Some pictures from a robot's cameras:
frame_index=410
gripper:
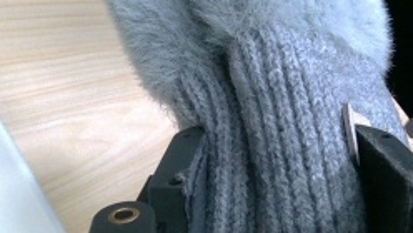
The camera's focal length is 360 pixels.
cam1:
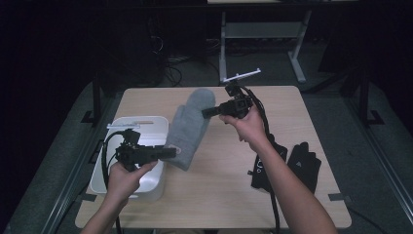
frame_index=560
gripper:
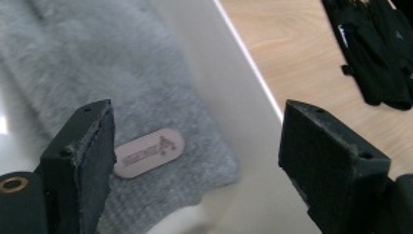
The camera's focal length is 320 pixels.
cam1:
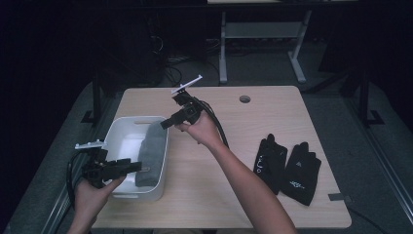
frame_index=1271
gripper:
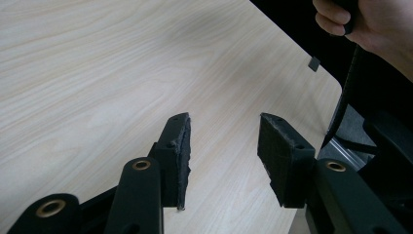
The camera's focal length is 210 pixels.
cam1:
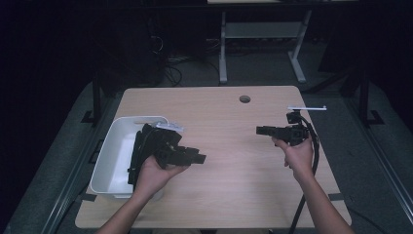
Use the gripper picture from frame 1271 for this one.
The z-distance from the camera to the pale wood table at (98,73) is 25.2 cm.
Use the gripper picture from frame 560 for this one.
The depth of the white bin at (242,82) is 17.8 cm.
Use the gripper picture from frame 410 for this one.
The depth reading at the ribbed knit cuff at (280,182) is 8.2 cm.
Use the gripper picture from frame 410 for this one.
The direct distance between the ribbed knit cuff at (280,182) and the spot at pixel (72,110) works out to 22.8 cm.
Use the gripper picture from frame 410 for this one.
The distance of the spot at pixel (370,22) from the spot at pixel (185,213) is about 9.7 cm.
